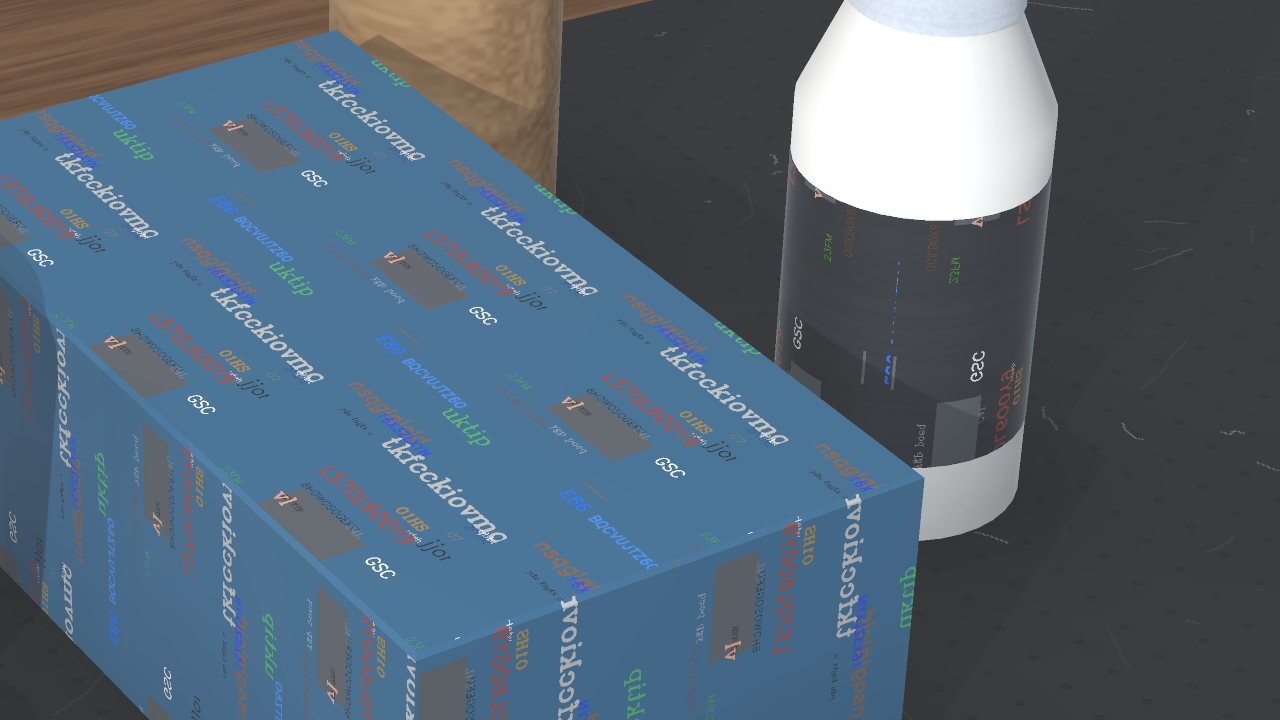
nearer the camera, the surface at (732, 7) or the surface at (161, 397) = The surface at (161, 397).
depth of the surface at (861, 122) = 0.705 metres.
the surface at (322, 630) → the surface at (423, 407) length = 0.048 metres.
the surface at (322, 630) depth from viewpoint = 0.626 metres.
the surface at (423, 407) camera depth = 0.659 metres.
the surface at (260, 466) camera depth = 0.643 metres.
